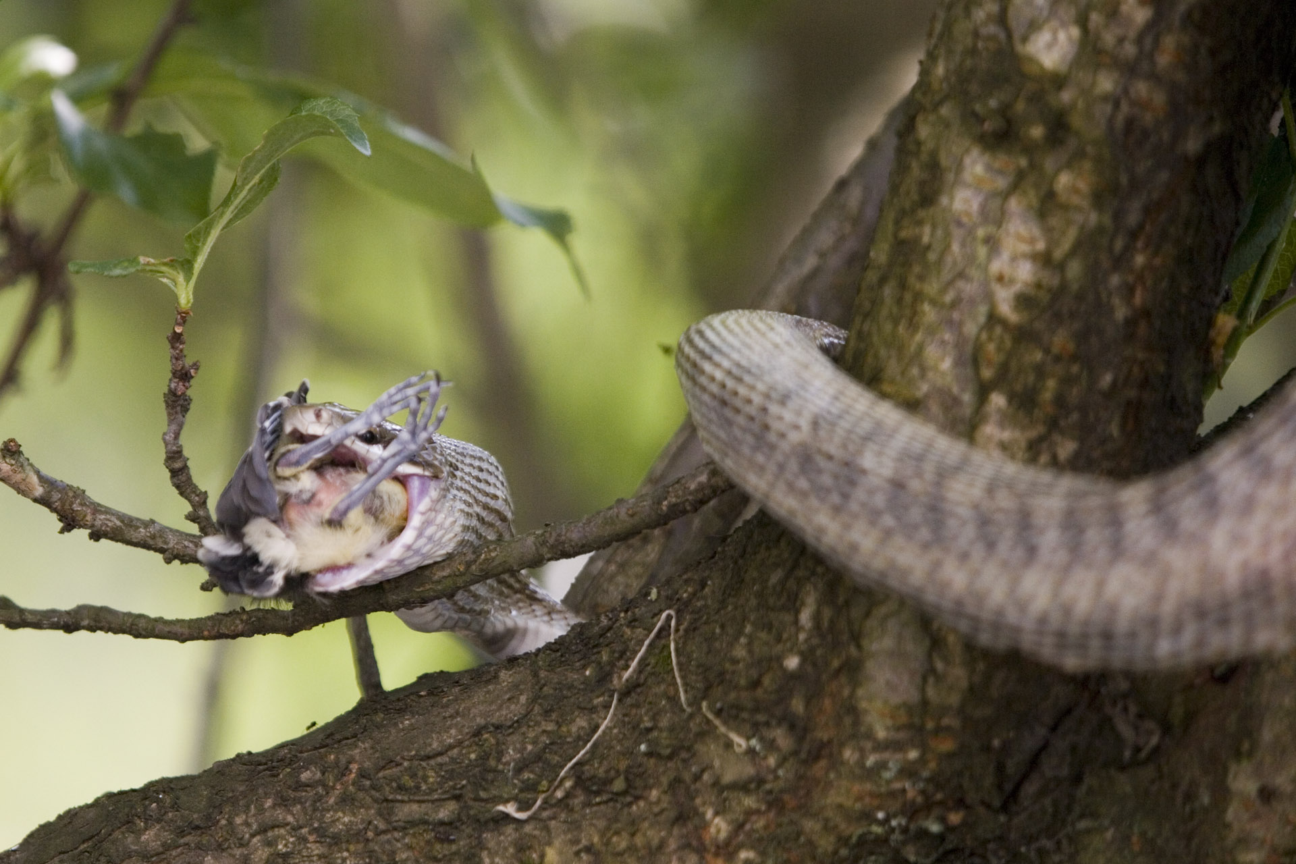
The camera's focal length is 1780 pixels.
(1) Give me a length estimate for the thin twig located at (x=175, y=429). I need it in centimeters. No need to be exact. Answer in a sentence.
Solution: The physical length of the thin twig located at (x=175, y=429) comes to roughly 5 centimeters.
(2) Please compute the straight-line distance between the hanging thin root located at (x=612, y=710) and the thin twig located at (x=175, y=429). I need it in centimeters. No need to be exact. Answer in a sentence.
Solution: The 3D distance between the hanging thin root located at (x=612, y=710) and the thin twig located at (x=175, y=429) comes to 12 centimeters.
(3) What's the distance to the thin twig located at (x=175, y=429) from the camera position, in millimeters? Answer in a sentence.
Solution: The thin twig located at (x=175, y=429) is at a depth of 409 millimeters.
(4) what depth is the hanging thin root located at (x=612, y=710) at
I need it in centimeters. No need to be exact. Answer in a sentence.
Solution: The hanging thin root located at (x=612, y=710) lies at roughly 42 centimeters from the camera.
